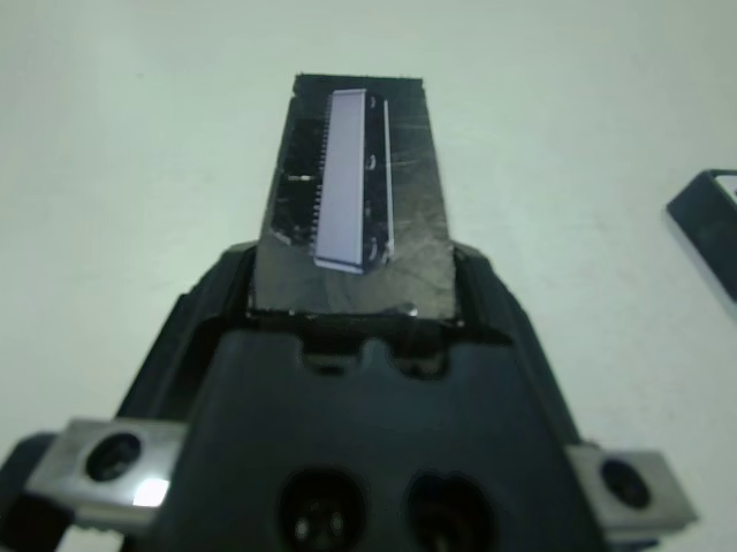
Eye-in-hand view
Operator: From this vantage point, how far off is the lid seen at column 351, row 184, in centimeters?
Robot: around 9.8 cm
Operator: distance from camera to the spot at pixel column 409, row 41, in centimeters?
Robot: around 21.5 cm
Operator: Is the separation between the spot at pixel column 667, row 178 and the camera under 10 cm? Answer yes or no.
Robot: no
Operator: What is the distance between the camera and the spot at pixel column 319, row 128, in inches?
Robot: around 4.4 in
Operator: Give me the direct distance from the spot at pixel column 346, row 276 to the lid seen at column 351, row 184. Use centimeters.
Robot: around 3.2 cm
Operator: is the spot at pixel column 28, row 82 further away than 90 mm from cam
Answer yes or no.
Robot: yes
